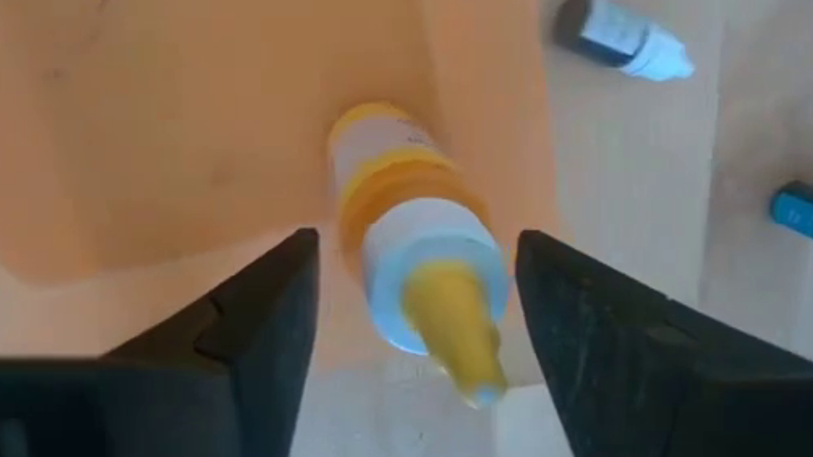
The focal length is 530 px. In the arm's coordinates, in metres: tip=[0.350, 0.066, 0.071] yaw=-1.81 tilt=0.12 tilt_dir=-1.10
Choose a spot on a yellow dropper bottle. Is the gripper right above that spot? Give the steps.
Yellow dropper bottle: pixel (412, 237)
Going straight down, the gripper lands at: (416, 267)
Gap right in the image: about -0.004 m
Gap up in the image: about 0.011 m
Image right, in the arm's axes = (cos(yaw), sin(yaw)) = (cos(-1.81), sin(-1.81)) = (-0.237, -0.972)
Image up, in the arm's axes = (-sin(yaw), cos(yaw)) = (0.972, -0.237)
Move = gap right * image right + gap up * image up = -0.004 * (-0.237, -0.972) + 0.011 * (0.972, -0.237) = (0.012, 0.001) m
Target = tip + move = (0.350, 0.066) + (0.012, 0.001) = (0.362, 0.067) m
Distance to move = sqrt(0.012^2 + 0.001^2) = 0.012 m
Lined up (within 0.02 m)? 0.012 < 0.02, so yes
